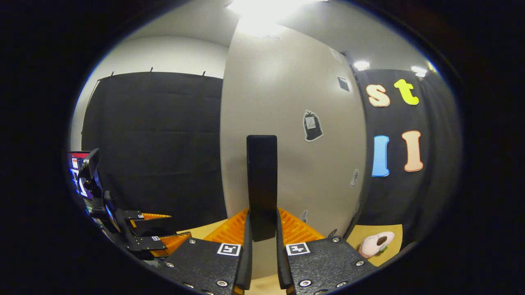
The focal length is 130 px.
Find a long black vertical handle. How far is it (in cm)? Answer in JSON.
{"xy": [261, 144], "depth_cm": 11.7}
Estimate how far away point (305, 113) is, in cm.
17.8
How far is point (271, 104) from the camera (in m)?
0.15
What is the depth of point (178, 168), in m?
0.78
